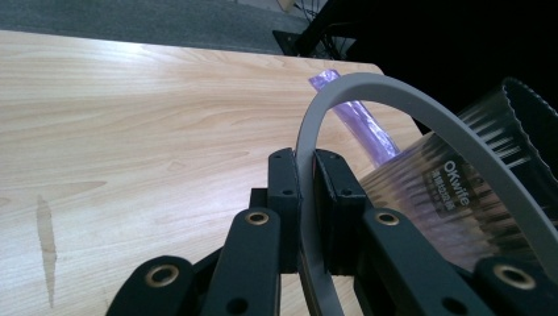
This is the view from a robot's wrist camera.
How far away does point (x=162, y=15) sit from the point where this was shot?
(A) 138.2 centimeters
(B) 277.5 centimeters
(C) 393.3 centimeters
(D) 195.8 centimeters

(A)

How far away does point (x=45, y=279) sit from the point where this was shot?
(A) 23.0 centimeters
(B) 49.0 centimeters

(A)

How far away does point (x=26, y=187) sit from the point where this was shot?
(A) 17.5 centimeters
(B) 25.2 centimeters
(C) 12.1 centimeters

(B)

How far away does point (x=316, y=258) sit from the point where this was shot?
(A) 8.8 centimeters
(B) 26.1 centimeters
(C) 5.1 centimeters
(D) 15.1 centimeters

(A)

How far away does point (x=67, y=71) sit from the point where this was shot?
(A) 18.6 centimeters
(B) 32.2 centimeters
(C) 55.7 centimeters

(B)

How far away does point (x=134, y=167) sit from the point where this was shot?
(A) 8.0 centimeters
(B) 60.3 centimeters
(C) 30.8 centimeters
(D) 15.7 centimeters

(C)

